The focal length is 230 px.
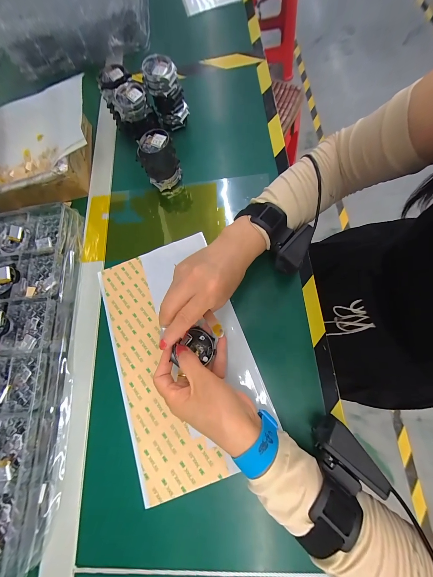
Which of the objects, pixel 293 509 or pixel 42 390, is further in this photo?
pixel 42 390

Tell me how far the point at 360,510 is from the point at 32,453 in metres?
0.34

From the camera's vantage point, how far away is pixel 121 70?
34.8cm

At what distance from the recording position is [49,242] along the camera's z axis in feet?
1.12

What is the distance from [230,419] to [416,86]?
0.33m

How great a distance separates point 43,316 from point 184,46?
2.644 feet

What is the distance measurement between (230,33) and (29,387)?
34.34 inches

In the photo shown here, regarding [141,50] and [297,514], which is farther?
[141,50]

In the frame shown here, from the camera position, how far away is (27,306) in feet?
1.01

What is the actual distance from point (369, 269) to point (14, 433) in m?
0.54

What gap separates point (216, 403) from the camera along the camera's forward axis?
194 mm

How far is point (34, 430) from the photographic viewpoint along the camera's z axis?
26.6 cm

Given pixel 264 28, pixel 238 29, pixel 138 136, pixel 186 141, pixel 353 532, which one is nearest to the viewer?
pixel 353 532

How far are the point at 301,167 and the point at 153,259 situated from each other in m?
0.23

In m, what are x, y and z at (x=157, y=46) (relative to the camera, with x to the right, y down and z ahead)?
(-0.170, -0.696, 0.648)

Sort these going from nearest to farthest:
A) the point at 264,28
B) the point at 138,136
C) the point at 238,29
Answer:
1. the point at 138,136
2. the point at 238,29
3. the point at 264,28

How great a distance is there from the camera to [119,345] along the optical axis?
30.2cm

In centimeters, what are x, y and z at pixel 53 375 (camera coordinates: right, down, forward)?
(-21.0, 11.2, 29.1)

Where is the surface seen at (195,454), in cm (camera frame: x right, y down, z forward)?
(-2.4, 18.8, 25.5)

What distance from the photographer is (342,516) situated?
176mm

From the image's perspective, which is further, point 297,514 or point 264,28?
point 264,28

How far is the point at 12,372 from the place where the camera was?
0.931ft

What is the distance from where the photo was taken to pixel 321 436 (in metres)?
0.21
